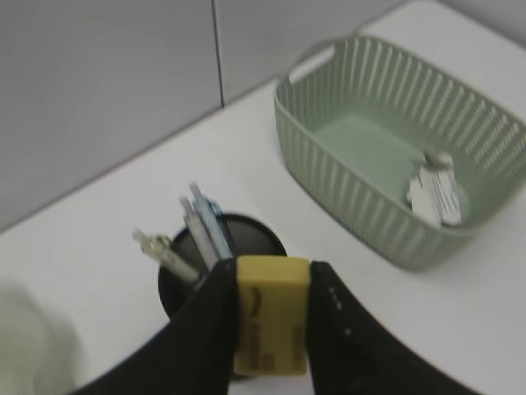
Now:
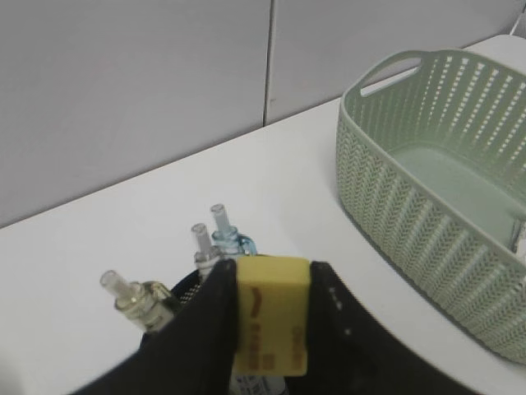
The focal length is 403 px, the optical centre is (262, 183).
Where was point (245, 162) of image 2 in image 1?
[210, 143]
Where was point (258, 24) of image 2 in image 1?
[205, 33]
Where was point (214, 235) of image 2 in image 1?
[194, 205]
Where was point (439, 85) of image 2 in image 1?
[352, 65]
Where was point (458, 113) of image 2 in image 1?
[370, 84]
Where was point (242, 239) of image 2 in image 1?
[212, 205]
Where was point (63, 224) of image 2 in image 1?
[77, 210]
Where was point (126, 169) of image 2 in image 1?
[116, 161]
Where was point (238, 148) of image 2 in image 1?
[203, 132]
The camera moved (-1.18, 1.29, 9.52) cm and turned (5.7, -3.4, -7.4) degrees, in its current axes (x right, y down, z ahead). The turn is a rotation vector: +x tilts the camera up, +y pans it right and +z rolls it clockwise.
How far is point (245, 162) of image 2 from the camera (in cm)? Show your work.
Match in image 1: (210, 143)
Lens distortion: small
Corrected for the turn = (210, 143) rotated by (-5.7, 3.4, 7.4) degrees = (237, 178)
Shift in y = 178 - 162 = 16 px
Pixels from centre = 178 - 183 = -5 px
Depth = (focal length × move down - pixels from centre × move ahead) / shift = (403 × 1.29 - (-5) × 9.52) / 16 = (519.87 - (-47.6)) / 16 = 567.47 / 16 = 35.5 cm
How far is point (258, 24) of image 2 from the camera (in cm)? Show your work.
Match in image 1: (205, 33)
Lens distortion: small
Corrected for the turn = (205, 33) rotated by (-5.7, 3.4, 7.4) degrees = (247, 73)
Shift in y = 73 - 24 = 49 px
Pixels from centre = 73 - 183 = -110 px
Depth = (focal length × move down - pixels from centre × move ahead) / shift = (403 × 1.29 - (-110) × 9.52) / 49 = (519.87 - (-1047.2)) / 49 = 1567.07 / 49 = 32.0 cm
